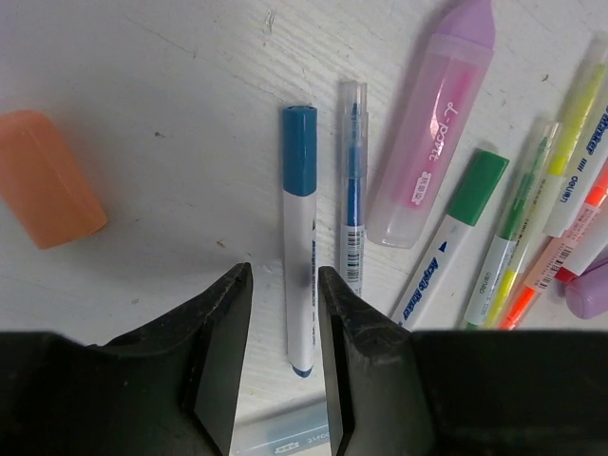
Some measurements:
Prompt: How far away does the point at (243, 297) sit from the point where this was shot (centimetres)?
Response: 13.8

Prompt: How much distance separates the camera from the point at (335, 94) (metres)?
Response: 0.133

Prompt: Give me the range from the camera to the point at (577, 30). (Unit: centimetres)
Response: 14.1

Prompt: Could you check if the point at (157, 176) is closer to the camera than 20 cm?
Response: Yes.

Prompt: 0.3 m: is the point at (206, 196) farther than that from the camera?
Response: No.

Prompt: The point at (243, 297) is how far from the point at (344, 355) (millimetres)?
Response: 67

